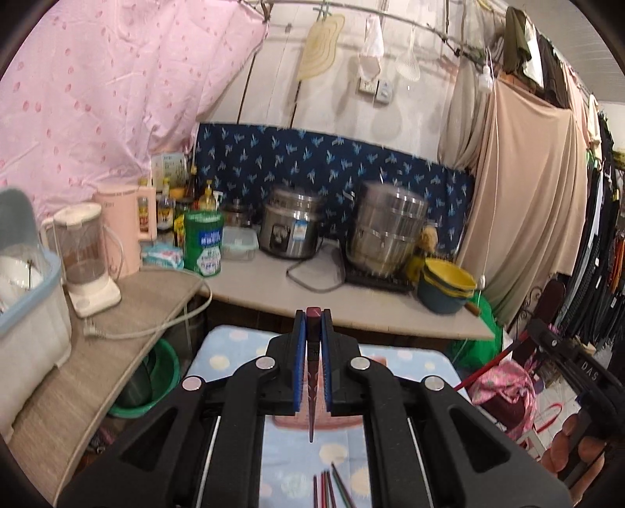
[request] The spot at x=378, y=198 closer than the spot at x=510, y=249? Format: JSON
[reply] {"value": true}
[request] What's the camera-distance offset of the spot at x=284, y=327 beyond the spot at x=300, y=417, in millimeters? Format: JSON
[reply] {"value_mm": 462}
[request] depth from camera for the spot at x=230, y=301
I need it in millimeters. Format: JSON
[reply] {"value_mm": 642}
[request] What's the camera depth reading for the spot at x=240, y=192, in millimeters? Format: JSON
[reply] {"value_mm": 1160}
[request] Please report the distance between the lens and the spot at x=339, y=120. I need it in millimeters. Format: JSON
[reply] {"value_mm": 1086}
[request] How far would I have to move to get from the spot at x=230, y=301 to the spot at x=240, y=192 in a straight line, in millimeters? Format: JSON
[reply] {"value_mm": 698}
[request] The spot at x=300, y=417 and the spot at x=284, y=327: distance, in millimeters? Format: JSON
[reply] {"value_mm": 469}
